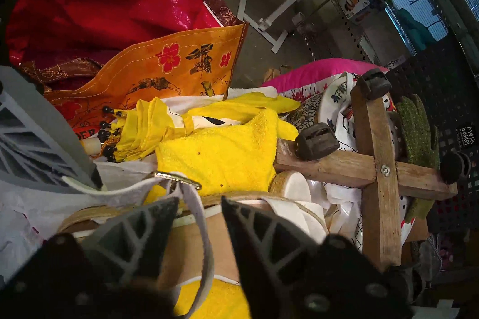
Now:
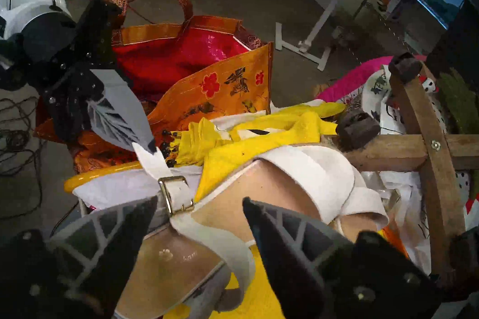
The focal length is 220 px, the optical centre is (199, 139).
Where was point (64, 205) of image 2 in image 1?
out of view
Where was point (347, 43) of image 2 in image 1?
[305, 32]
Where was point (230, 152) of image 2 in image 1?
[185, 149]
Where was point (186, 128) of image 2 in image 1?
[132, 105]
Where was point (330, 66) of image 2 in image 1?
[283, 50]
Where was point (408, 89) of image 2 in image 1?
[370, 107]
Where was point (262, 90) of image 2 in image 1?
[224, 73]
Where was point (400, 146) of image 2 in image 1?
[351, 164]
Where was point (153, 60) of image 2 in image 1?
[104, 8]
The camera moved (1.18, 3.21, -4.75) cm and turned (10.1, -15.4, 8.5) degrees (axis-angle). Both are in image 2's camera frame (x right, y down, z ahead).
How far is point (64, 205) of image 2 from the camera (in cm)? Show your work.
Same point in image 1: out of view, so can't triangulate
Estimated depth ≈ 99.4 cm
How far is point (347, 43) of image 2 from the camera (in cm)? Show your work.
Same point in image 1: (305, 32)
Lens distortion: too large to triangulate
Estimated depth ≈ 213.3 cm
